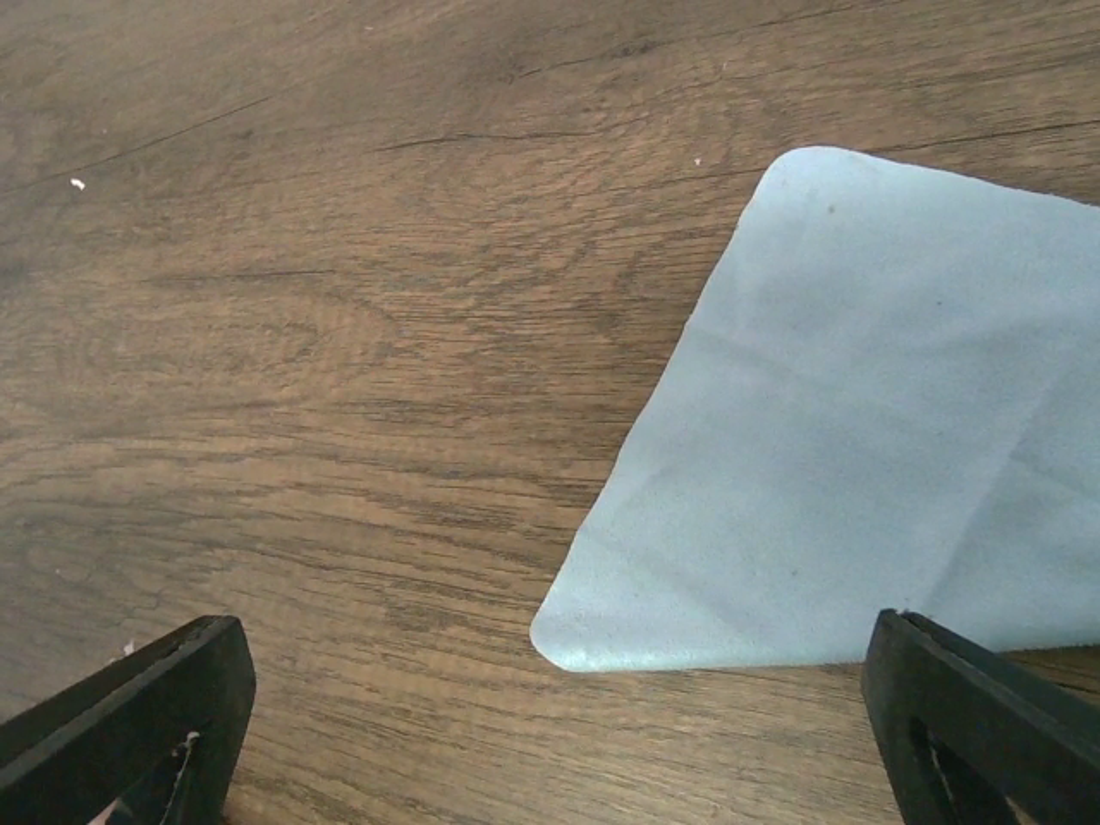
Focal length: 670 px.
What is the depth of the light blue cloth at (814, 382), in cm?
15.2
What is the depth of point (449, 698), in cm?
17.5
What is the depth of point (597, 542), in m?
0.16
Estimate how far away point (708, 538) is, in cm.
15.2
